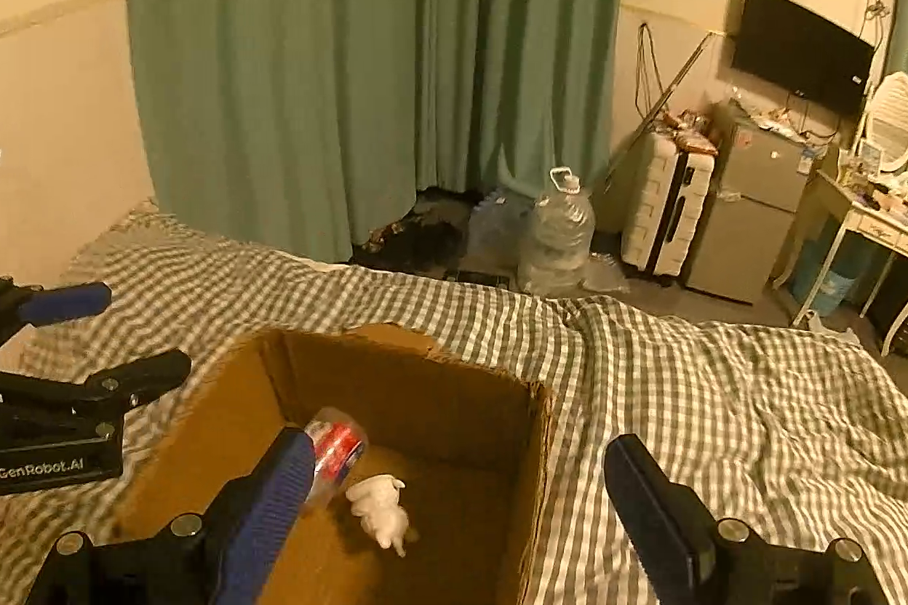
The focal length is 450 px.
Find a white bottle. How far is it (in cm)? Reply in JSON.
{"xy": [556, 246], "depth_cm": 168.9}
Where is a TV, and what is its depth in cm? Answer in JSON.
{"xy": [786, 43], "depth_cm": 132.1}
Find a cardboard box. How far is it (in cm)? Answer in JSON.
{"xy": [463, 433], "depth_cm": 41.3}
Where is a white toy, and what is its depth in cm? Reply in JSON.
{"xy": [374, 499], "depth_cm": 37.8}
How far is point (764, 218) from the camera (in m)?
1.56
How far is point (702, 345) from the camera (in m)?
0.59
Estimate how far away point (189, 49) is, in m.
0.77
